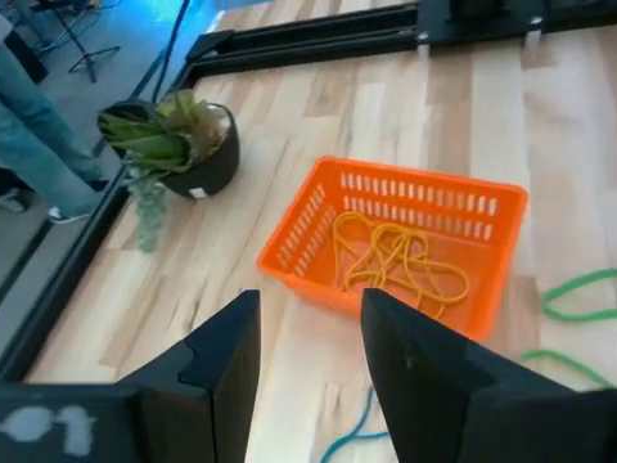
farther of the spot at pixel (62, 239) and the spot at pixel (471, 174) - the spot at pixel (62, 239)
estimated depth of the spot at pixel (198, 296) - 36.1cm
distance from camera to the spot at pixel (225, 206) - 42.1cm
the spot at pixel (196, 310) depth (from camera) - 35.1cm
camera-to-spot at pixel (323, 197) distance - 34.9cm
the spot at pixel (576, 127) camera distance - 36.9cm
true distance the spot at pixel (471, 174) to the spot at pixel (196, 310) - 26.4cm
